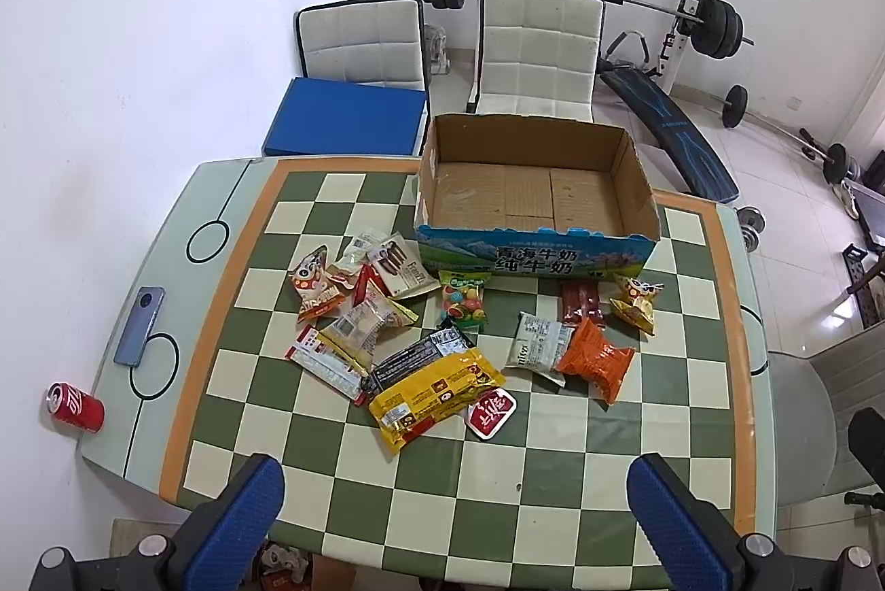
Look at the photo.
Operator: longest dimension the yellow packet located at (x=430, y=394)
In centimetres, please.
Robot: ~15.1 centimeters.
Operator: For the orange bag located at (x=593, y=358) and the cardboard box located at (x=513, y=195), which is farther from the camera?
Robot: The cardboard box.
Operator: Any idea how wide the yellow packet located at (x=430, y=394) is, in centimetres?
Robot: ~6.6 centimeters.
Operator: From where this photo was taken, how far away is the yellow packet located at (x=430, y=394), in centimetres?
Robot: ~47.9 centimeters.
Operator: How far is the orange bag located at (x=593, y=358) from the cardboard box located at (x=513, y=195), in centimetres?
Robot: ~30.2 centimeters.
